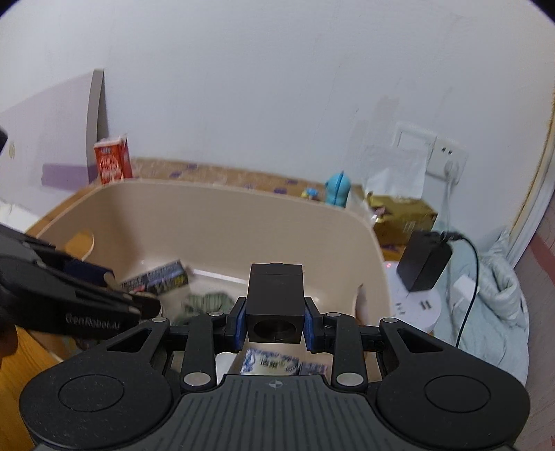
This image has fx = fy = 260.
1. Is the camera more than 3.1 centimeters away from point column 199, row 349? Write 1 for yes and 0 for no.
1
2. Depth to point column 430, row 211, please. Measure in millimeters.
379 millimeters
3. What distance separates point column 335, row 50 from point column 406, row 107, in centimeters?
18.0 centimeters
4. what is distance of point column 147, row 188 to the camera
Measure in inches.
10.6 inches
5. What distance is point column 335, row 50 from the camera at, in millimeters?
391 millimeters
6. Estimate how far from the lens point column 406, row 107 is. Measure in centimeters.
41.9 centimeters
